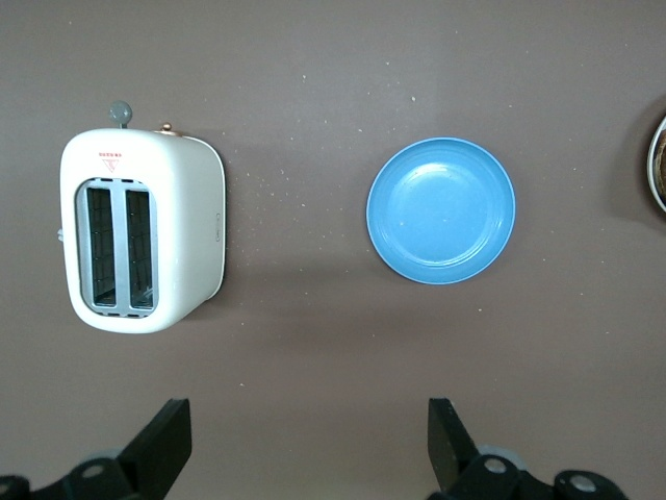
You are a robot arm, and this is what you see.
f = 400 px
* **farther target (the point at 160,85, the point at 442,409):** The point at 160,85.
* **the point at 465,71 z distance from camera:** 528 millimetres.
* **viewer distance to the point at 581,167:** 546 millimetres.
* **the point at 548,57 distance from lens:** 521 millimetres.
